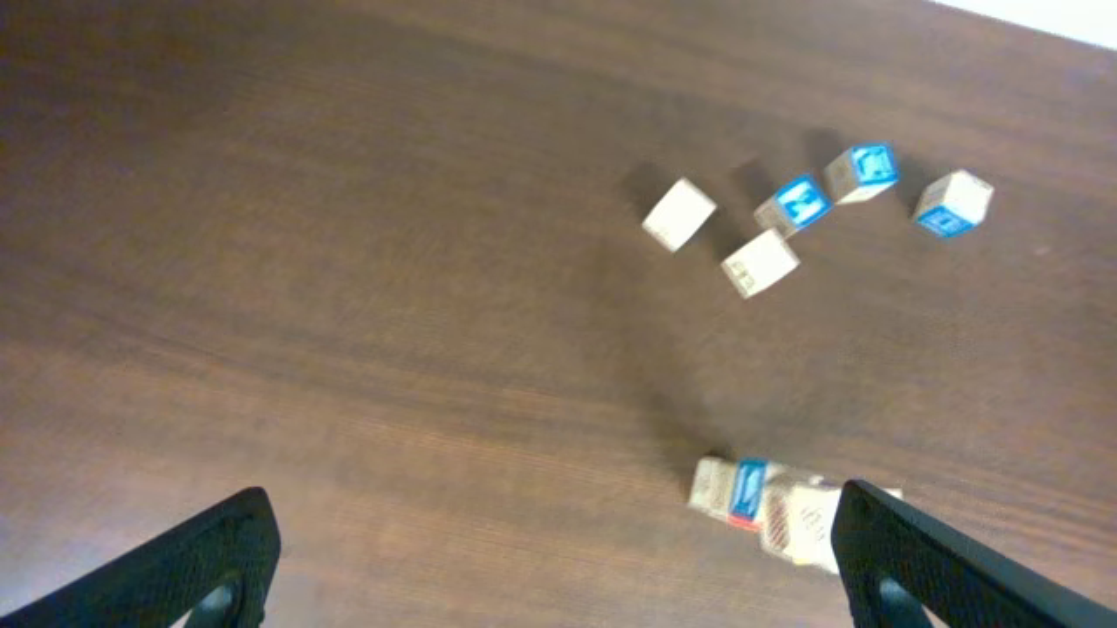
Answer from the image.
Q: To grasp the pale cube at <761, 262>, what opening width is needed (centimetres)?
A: 4.2 cm
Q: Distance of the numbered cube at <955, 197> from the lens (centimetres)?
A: 40.2 cm
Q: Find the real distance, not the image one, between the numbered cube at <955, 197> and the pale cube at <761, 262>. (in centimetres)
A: 16.1 cm
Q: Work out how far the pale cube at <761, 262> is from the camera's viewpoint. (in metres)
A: 0.373 m
